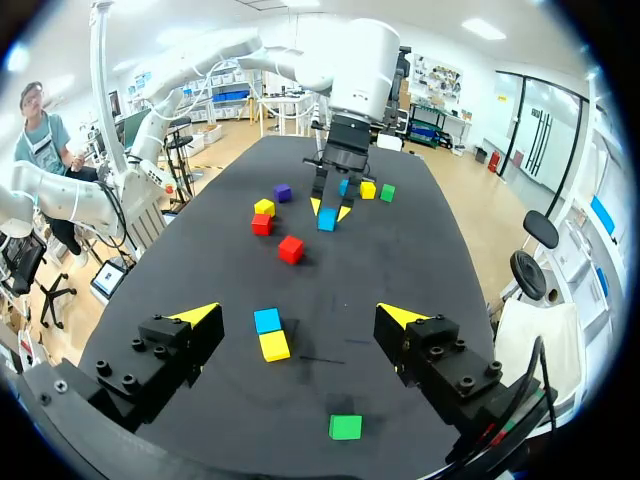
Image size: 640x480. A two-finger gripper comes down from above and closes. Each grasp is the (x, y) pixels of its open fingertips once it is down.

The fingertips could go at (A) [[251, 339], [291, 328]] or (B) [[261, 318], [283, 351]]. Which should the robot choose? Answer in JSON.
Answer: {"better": "A", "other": "finger_hits_object"}

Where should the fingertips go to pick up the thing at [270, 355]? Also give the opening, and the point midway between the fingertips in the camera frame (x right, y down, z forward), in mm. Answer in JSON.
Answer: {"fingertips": [[253, 342], [292, 333]], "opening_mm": 52, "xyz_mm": [-44, 136, 247]}

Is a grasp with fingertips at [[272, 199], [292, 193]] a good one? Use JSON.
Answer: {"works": true}

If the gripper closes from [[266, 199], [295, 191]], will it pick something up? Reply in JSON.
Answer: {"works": true}

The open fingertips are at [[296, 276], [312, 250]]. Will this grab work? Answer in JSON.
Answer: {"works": false, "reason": "slips"}

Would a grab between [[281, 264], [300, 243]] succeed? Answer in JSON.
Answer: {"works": true}

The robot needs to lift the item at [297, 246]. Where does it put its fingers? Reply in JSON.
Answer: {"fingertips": [[273, 245], [311, 263]]}

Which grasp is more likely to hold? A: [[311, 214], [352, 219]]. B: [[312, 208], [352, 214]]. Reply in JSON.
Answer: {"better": "A", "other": "slips"}

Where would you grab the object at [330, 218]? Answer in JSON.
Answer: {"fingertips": [[314, 215], [348, 222]]}

